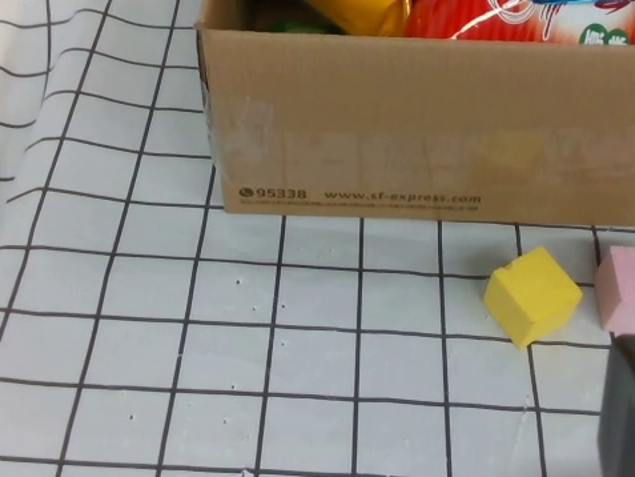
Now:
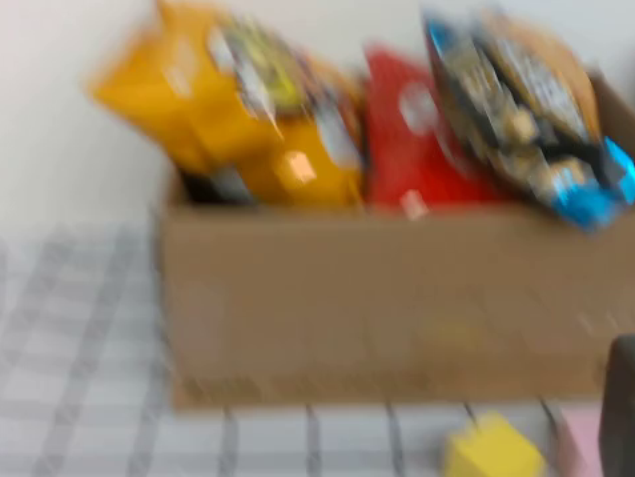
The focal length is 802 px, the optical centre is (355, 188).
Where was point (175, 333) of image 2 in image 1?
[226, 147]
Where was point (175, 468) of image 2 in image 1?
[228, 267]
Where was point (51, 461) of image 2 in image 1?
[114, 251]
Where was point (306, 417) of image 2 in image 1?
[359, 228]
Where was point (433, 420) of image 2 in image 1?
[479, 238]
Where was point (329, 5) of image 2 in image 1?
out of view
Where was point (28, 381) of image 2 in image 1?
[91, 168]
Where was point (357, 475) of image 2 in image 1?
[399, 288]
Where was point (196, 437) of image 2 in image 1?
[249, 238]
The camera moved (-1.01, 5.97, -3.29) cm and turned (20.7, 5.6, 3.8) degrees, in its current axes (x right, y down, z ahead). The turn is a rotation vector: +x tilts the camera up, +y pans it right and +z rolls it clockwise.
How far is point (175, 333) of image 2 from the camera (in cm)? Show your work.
In image 1: (226, 147)
Lens distortion: small
With the camera's turn undone = (226, 147) rotated by (-20.7, -5.6, -3.8) degrees = (142, 460)
Parallax in y = 460 - 333 = 127 px
Pixels from centre = 460 - 188 = 272 px
Depth = (focal length * move down - pixels from centre * move ahead) / parallax = (802 * 5.97 - 272 * (-3.29)) / 127 = (4787.94 - (-894.88)) / 127 = 5682.82 / 127 = 44.7 cm
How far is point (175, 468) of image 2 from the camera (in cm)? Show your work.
In image 1: (228, 267)
Lens distortion: small
With the camera's turn undone = (228, 267) rotated by (-20.7, -5.6, -3.8) degrees = (143, 603)
Parallax in y = 603 - 468 = 135 px
Pixels from centre = 603 - 188 = 415 px
Depth = (focal length * move down - pixels from centre * move ahead) / parallax = (802 * 5.97 - 415 * (-3.29)) / 135 = (4787.94 - (-1365.35)) / 135 = 6153.29 / 135 = 45.6 cm
